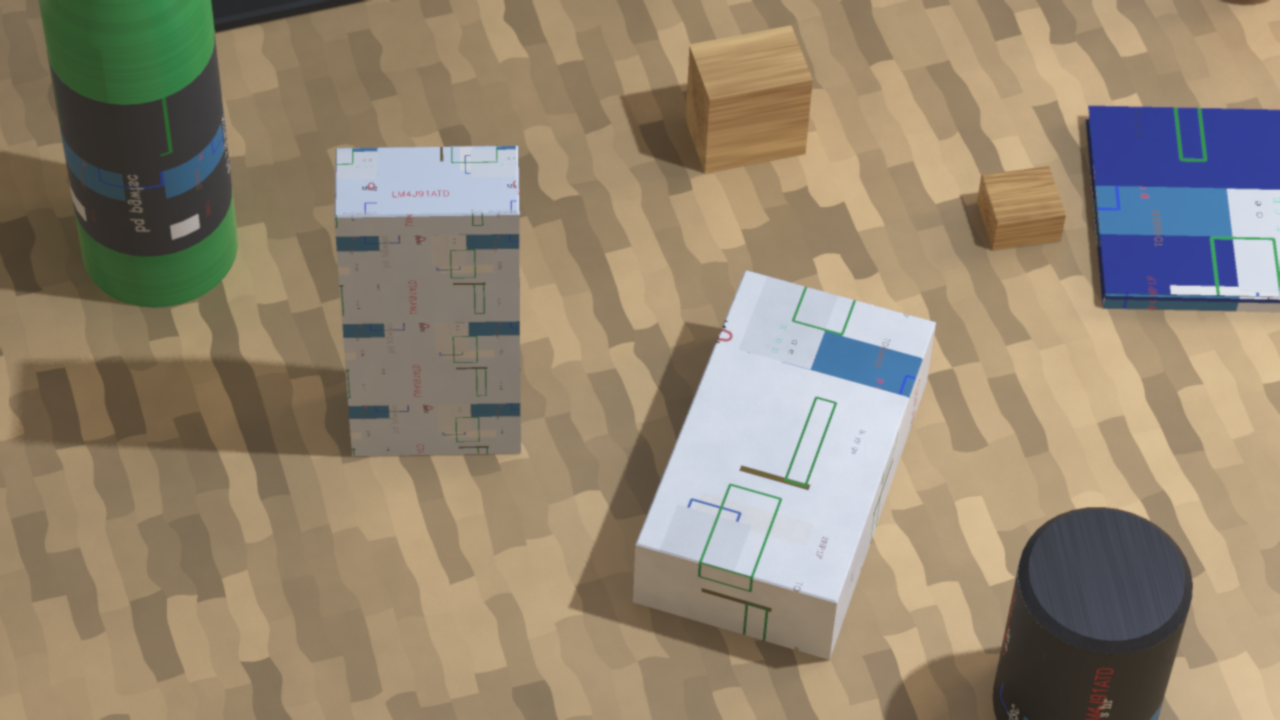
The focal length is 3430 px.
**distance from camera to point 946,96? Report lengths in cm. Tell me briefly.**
Approximately 175 centimetres.

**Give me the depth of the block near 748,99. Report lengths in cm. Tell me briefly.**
Close to 168 centimetres.

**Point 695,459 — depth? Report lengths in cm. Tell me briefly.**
Around 155 centimetres.

